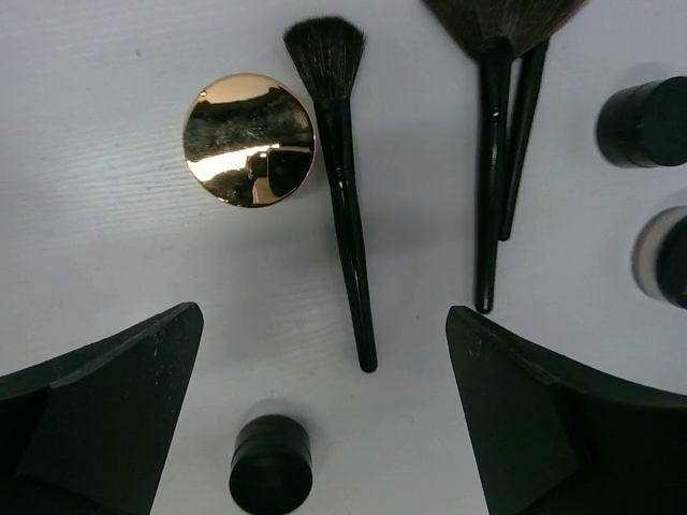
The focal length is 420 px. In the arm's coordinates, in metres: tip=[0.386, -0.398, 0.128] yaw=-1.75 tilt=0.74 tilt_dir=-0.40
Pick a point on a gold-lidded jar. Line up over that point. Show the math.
Gold-lidded jar: pixel (249, 131)
Where the gripper would land: (297, 268)
Gap right in the picture ≈ -0.024 m
Gap up in the picture ≈ 0.068 m
Picture right, in the arm's axes = (cos(yaw), sin(yaw)) = (cos(-1.75), sin(-1.75)) = (-0.178, -0.984)
Picture up, in the arm's axes = (-sin(yaw), cos(yaw)) = (0.984, -0.178)
Move = gap right · picture right + gap up · picture up = -0.024 · (-0.178, -0.984) + 0.068 · (0.984, -0.178) = (0.071, 0.012) m
Target = tip + move = (0.386, -0.398) + (0.071, 0.012) = (0.457, -0.386) m
Length of the move = √(0.071² + 0.012²) = 0.072 m
Lined up before moving (within 0.02 m)? 0.072 ≥ 0.02, so no
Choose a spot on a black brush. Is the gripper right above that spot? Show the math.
Black brush: pixel (325, 47)
Where the gripper would land: (297, 268)
Gap right in the picture ≈ 0.014 m
Gap up in the picture ≈ 0.114 m
Picture right, in the arm's axes = (cos(yaw), sin(yaw)) = (cos(-1.75), sin(-1.75)) = (-0.178, -0.984)
Picture up, in the arm's axes = (-sin(yaw), cos(yaw)) = (0.984, -0.178)
Move = gap right · picture right + gap up · picture up = 0.014 · (-0.178, -0.984) + 0.114 · (0.984, -0.178) = (0.110, -0.034) m
Target = tip + move = (0.386, -0.398) + (0.110, -0.034) = (0.496, -0.432) m
Length of the move = √(0.110² + (-0.034)²) = 0.115 m
Lined up (within 0.02 m)? 0.115 ≥ 0.02, so no
